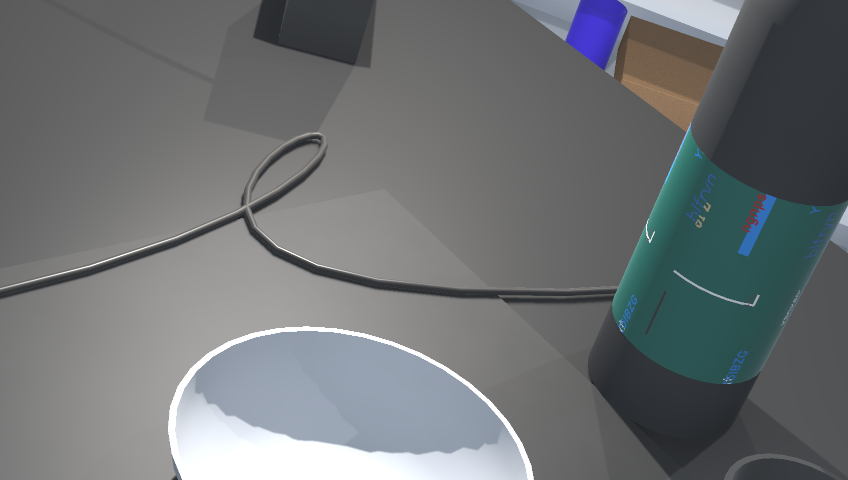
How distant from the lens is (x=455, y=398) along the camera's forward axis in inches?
28.87

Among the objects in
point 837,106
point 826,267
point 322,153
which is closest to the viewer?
point 837,106

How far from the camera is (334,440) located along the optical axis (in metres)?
0.730

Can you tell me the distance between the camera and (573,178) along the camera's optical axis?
1018mm

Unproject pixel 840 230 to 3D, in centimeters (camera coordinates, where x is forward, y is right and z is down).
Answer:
(236.1, 64.4, -1.5)

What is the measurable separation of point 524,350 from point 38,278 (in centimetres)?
26.3

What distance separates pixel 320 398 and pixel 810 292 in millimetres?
391

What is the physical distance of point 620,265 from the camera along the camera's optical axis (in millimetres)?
945

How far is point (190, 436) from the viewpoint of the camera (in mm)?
676

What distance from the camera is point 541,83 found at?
1121 mm

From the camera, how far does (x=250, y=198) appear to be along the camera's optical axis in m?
0.880

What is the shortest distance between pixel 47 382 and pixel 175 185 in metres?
0.195

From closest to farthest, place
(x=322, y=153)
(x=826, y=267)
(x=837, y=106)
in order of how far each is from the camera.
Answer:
(x=837, y=106), (x=322, y=153), (x=826, y=267)

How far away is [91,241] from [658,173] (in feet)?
1.380

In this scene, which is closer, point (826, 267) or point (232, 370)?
point (232, 370)

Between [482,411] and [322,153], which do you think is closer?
[482,411]

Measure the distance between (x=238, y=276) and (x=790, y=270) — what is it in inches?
11.40

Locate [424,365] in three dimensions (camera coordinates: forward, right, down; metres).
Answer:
(0.738, 0.000, 0.061)

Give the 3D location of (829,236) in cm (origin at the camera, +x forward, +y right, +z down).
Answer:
(76.3, 20.3, -0.2)

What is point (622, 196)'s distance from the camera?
1017 mm

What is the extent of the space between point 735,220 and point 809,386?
194 millimetres

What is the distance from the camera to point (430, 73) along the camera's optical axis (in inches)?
42.68
